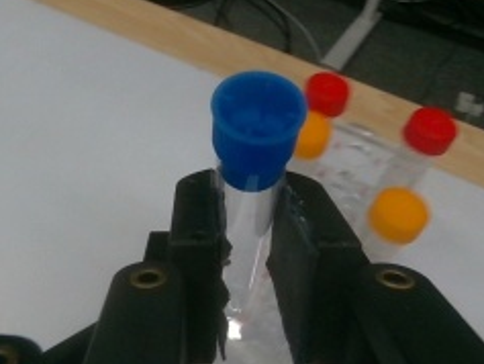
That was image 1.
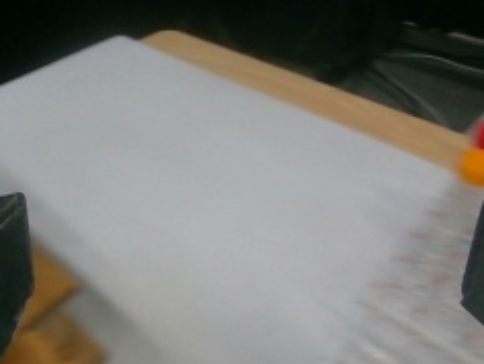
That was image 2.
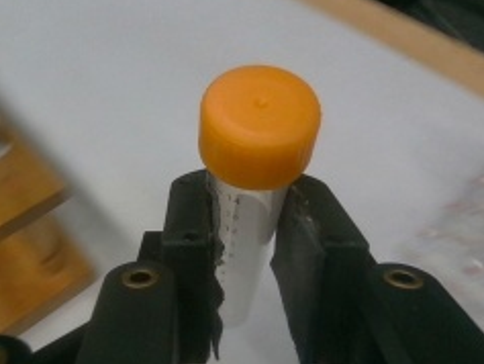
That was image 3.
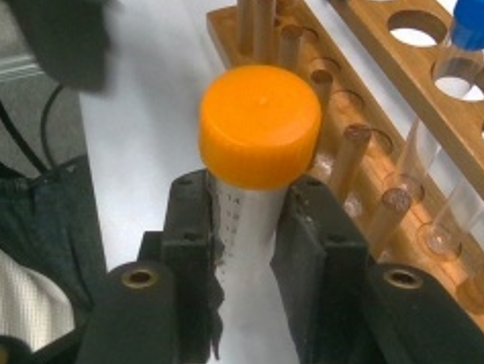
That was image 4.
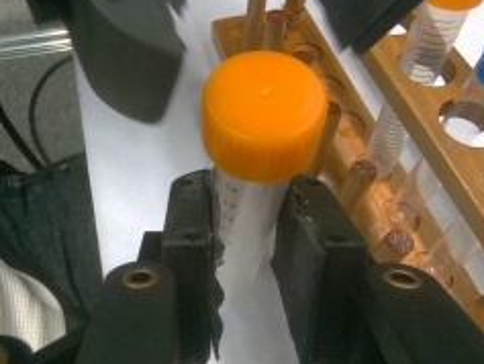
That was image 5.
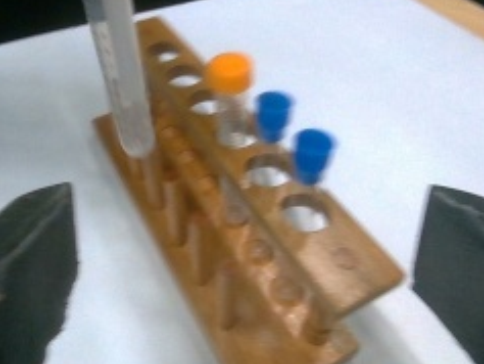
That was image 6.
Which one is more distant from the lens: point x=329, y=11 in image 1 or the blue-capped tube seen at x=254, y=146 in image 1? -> point x=329, y=11 in image 1
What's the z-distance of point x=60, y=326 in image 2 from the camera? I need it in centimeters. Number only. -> 24.6
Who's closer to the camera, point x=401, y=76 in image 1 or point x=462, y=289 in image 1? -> point x=462, y=289 in image 1
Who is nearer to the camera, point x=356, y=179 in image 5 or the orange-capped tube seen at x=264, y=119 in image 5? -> orange-capped tube seen at x=264, y=119 in image 5
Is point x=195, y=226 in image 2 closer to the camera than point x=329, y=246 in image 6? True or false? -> false
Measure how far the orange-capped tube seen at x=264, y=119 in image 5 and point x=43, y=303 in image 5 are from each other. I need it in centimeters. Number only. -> 23.5
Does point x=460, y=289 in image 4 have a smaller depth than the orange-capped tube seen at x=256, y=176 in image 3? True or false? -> false
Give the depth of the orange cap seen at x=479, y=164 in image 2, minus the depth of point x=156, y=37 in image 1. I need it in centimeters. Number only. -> -21.6
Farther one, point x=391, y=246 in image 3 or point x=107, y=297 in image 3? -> point x=391, y=246 in image 3
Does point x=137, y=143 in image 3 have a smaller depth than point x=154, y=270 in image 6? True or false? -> false
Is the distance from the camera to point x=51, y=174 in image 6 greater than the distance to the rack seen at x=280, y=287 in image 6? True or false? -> true
